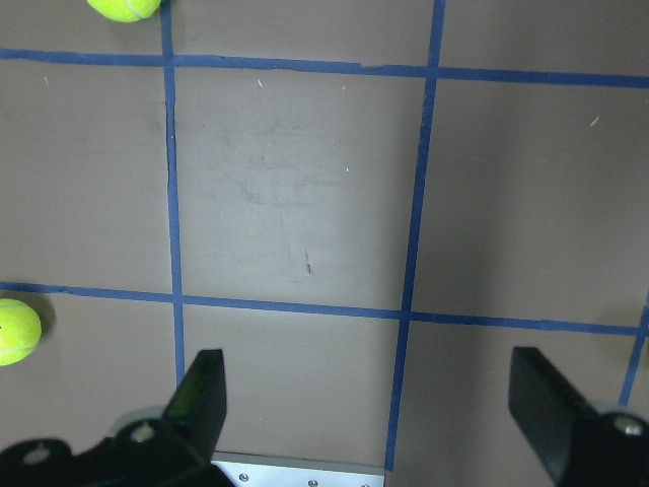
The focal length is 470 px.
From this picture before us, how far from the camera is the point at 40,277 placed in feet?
1.65

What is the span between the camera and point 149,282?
0.50 m

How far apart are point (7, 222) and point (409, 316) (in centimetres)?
42.4

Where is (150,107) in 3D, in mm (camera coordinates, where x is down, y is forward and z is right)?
(-127, 445, -171)

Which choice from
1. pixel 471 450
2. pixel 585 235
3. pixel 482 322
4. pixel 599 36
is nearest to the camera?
pixel 599 36

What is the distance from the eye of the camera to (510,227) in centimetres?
45.7

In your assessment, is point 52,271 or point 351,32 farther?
point 52,271

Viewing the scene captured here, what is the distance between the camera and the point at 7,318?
18.45 inches

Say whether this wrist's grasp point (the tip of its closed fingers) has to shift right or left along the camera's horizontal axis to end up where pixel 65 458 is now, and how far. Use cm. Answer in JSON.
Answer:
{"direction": "left", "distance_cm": 6.5}

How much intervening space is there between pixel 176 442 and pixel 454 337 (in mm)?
430

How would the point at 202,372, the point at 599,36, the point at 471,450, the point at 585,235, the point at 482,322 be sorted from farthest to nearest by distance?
the point at 471,450 > the point at 482,322 > the point at 585,235 > the point at 599,36 > the point at 202,372

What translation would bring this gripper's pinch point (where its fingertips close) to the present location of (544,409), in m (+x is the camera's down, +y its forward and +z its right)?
(0.004, -0.039, 0.042)

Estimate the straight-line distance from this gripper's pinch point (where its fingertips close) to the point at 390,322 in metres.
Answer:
0.34

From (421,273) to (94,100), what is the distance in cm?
35.5

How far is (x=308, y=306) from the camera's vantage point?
493 millimetres

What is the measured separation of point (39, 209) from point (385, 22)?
0.39m

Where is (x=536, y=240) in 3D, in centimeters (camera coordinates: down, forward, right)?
(-0.1, 45.9, 19.8)

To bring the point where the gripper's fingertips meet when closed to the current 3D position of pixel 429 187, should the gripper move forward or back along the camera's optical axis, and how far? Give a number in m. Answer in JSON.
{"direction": "forward", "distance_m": 0.292}

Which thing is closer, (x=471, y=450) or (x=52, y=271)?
(x=52, y=271)

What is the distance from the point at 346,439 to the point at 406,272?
0.21m

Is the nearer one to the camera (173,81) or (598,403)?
(173,81)

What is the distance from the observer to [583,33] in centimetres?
40.6

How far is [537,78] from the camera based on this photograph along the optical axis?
41.8 cm

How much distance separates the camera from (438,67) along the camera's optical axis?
0.42 metres

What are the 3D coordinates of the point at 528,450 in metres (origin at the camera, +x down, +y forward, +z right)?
(0.233, 0.527, 0.218)

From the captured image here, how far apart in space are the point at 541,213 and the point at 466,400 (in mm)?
214

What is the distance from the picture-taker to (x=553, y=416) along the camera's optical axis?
4.53 inches
